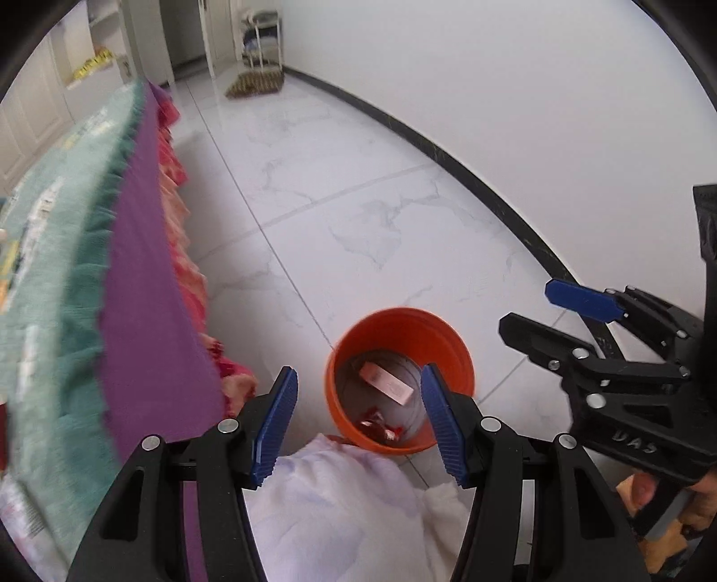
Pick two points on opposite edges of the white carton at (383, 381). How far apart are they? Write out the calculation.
Real size ~ 12.5 cm
Opposite edges: (361, 367), (409, 398)
Size in pixels = sqrt((409 - 361)**2 + (398 - 367)**2) = 57 px
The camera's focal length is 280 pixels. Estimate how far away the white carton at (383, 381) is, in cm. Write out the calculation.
Distance from the camera = focal length * real size / size in pixels = 280 * 12.5 / 57 = 61.4 cm
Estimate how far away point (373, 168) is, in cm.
99.0
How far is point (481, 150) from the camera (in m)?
0.833
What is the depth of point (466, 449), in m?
0.070
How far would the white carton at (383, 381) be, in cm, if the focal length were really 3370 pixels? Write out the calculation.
Distance from the camera = focal length * real size / size in pixels = 3370 * 12.5 / 57 = 739.0 cm
